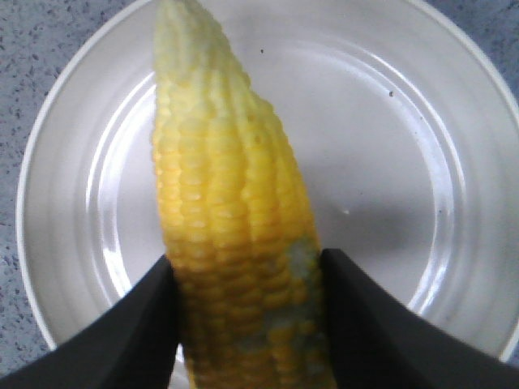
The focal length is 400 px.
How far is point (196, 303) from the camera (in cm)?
8.7
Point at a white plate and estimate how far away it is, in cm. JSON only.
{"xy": [399, 115], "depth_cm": 15.5}
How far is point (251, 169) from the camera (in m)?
0.096
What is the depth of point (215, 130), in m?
0.097
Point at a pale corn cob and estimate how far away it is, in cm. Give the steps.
Pixel: (237, 219)
Edge pixels: (159, 208), (303, 184)
Apparent size = √((303 - 159)² + (208 - 184)²) = 146 px
True size ≈ 3.7 cm
Distance from the camera = focal length · true size / apparent size = 400 · 3.7 / 146 = 10.1 cm
